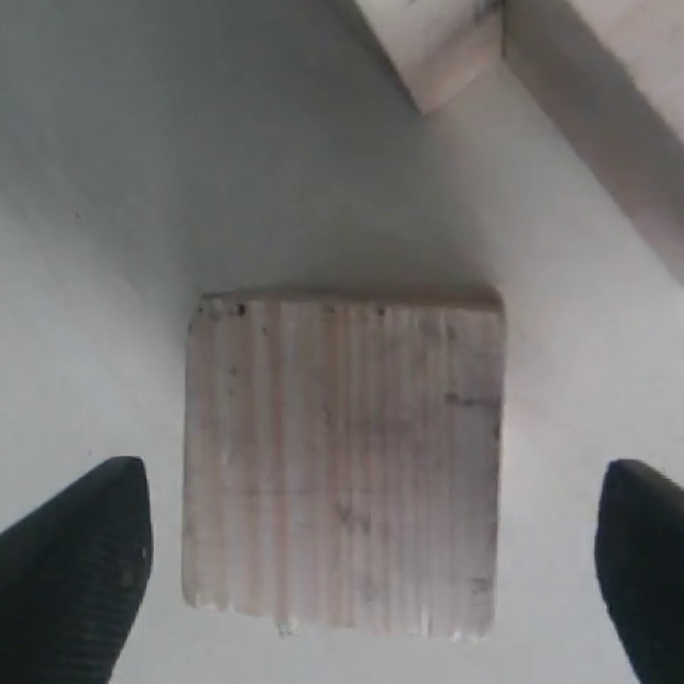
Q: How far is the smaller cube at [433, 43] displaced sideways from the gripper fingers in inches? Just the number. Positive means right.
A: 0.4
Q: The mid-sized cube at [344, 463]: offset from the fingertips, in the hand frame in inches? Just the number. Positive means right and down and forward.
A: (-0.2, -0.5, -0.4)
Q: Report the smaller cube at [433, 43]'s offset above or below the gripper's aim line in the gripper's own frame. Measure in inches. Just the number. Positive means down.
A: -2.9
Q: How far must the end effector move forward until its tips are level with the smaller cube at [433, 43] in inches? Just the number.
A: 0.5
